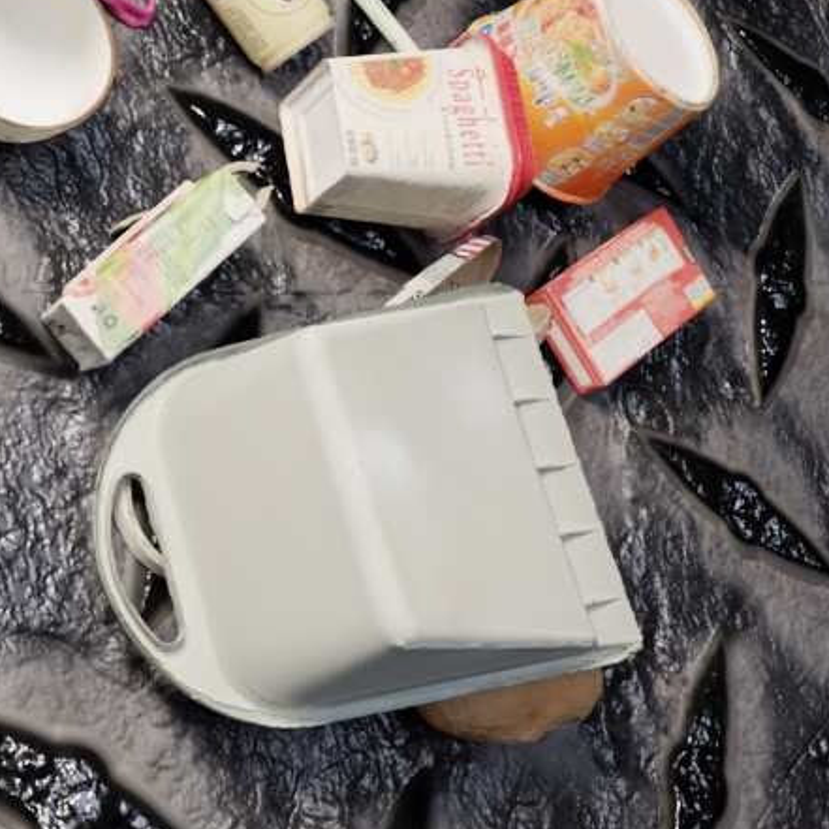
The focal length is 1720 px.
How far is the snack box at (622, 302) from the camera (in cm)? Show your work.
Edges: (552, 352), (691, 256)
Real size ≈ 11.5 cm
Size in pixels = sqrt((691 - 552)^2 + (352 - 256)^2) = 169 px
Depth = focal length * real size / size in pixels = 1720 * 11.5 / 169 = 117.0 cm
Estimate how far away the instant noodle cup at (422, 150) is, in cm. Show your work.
Edges: (281, 134), (530, 136)
Real size ≈ 15.3 cm
Size in pixels = sqrt((530 - 281)^2 + (136 - 134)^2) = 249 px
Depth = focal length * real size / size in pixels = 1720 * 15.3 / 249 = 105.7 cm
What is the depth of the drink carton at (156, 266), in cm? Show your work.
Edges: (59, 343), (257, 164)
Real size ≈ 14.4 cm
Size in pixels = sqrt((257 - 59)^2 + (343 - 164)^2) = 267 px
Depth = focal length * real size / size in pixels = 1720 * 14.4 / 267 = 92.8 cm
